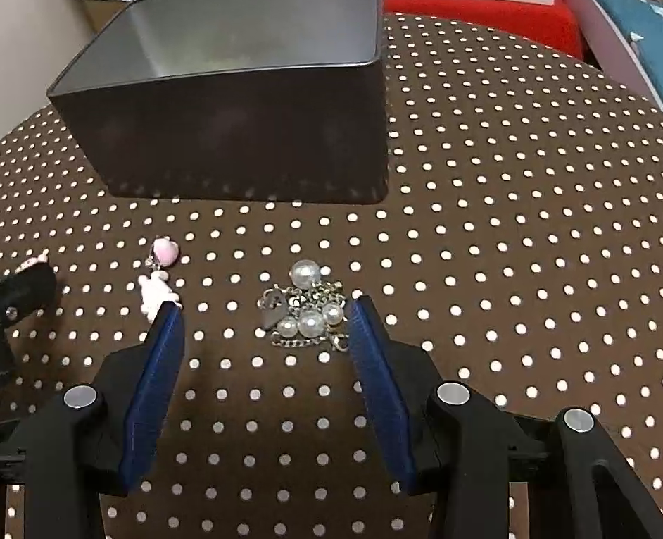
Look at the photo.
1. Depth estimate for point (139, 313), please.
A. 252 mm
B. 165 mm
B
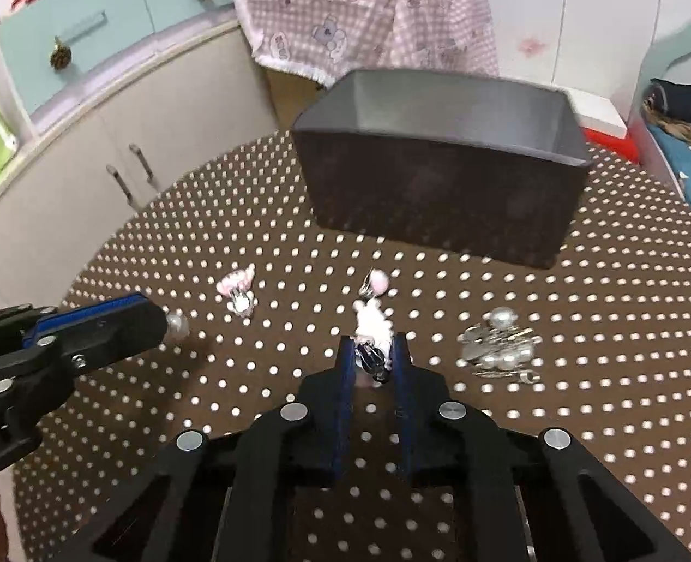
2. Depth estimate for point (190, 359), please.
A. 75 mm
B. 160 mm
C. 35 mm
B
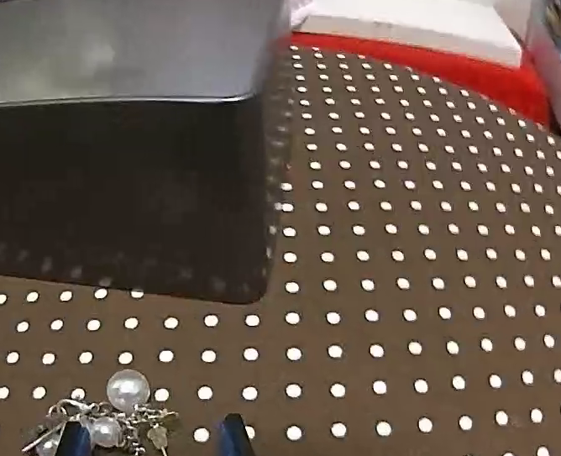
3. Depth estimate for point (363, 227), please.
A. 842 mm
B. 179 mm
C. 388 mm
B
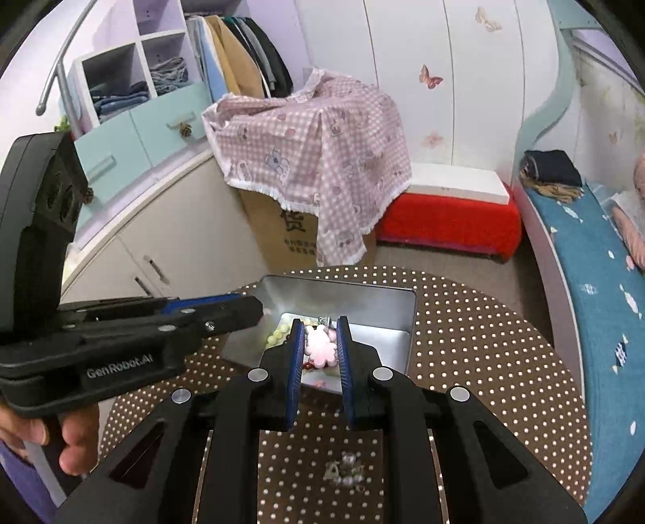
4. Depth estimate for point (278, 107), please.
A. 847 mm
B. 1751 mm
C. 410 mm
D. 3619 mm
A
